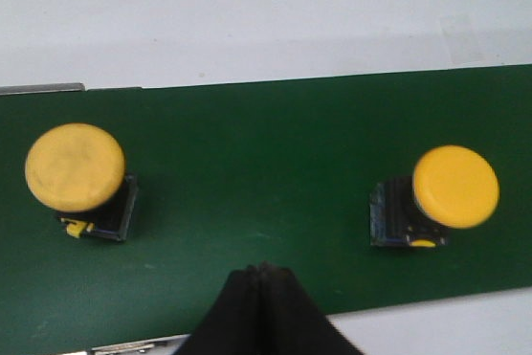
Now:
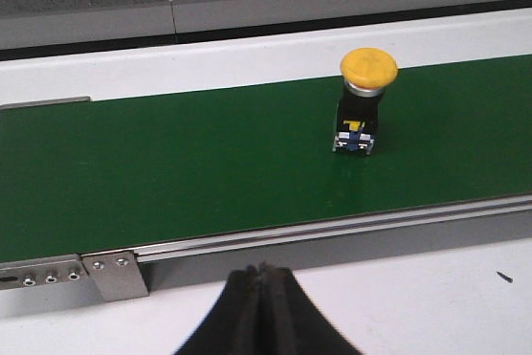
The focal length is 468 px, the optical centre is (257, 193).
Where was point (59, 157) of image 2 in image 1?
hidden
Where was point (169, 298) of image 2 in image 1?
hidden
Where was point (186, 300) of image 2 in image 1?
out of view
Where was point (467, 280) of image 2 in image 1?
[525, 333]
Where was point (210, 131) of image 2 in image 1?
[252, 154]
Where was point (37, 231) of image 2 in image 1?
[27, 312]
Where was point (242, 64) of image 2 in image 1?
out of view
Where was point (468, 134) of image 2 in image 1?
out of view
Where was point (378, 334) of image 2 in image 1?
out of view
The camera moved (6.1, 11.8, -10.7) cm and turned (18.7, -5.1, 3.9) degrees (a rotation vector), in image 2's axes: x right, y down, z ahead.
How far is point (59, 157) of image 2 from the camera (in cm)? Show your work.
Match in image 1: hidden, so can't triangulate
Estimated depth ≈ 36.5 cm
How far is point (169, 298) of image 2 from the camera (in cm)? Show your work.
Match in image 1: hidden, so can't triangulate
Estimated depth ≈ 37.0 cm
